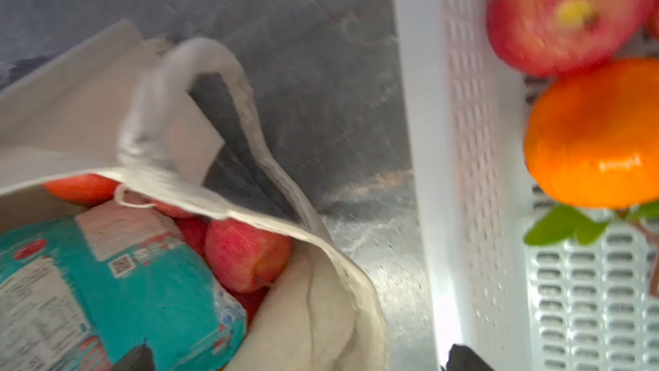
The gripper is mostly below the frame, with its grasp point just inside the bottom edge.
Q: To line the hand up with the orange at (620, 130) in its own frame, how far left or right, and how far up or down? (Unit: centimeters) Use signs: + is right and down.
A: +12.3, -4.5
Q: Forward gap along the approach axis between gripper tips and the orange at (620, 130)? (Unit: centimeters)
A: 5.7
